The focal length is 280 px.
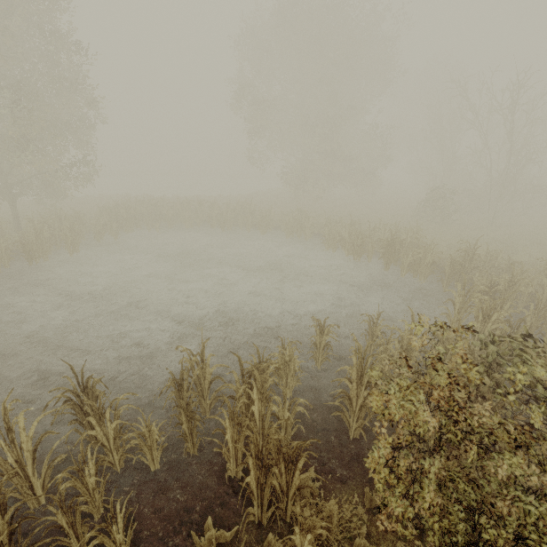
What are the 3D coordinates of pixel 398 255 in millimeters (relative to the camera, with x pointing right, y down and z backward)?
(6294, -918, -14312)

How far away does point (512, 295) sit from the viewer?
9.22 meters

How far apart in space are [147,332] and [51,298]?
4.82 m

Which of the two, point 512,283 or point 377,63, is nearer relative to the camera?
point 512,283

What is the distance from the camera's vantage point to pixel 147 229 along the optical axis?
19.4m

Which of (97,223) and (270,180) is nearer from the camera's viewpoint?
(97,223)

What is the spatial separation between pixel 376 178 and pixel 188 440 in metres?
30.3

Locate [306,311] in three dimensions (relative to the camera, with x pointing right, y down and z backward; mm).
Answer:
(1197, 1361, -10227)

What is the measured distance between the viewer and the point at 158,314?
385 inches

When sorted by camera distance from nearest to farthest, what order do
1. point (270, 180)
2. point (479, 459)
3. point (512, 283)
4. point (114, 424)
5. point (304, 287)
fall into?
point (479, 459)
point (114, 424)
point (512, 283)
point (304, 287)
point (270, 180)

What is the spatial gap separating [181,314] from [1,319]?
5682mm

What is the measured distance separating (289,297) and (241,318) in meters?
2.35

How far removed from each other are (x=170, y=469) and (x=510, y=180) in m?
27.0

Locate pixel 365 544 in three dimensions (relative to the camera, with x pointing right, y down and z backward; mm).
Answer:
(1267, 3742, -3889)

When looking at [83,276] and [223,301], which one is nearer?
[223,301]

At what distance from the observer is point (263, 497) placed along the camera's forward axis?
3968 millimetres

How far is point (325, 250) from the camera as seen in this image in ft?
54.9

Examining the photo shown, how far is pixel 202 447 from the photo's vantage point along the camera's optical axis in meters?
5.33

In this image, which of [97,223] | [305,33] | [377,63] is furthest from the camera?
[377,63]

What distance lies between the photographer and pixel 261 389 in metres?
4.80

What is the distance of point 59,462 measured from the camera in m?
5.04

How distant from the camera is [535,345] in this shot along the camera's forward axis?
4534 millimetres
